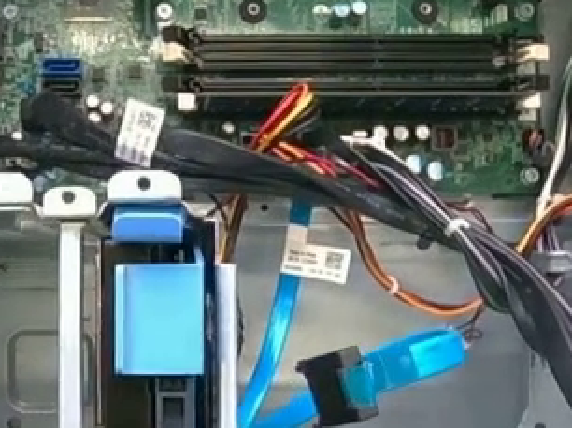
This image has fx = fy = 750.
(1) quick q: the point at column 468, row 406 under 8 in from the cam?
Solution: no
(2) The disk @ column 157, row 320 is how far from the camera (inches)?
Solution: That's 6.7 in.
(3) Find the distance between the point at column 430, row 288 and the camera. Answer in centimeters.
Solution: About 33.9 cm.
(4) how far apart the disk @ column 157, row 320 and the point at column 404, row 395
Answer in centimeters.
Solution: Estimated: 19.5 cm.
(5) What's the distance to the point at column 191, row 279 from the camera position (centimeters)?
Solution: Depth: 17.4 cm.
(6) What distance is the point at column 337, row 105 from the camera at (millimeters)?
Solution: I'd estimate 309 mm.
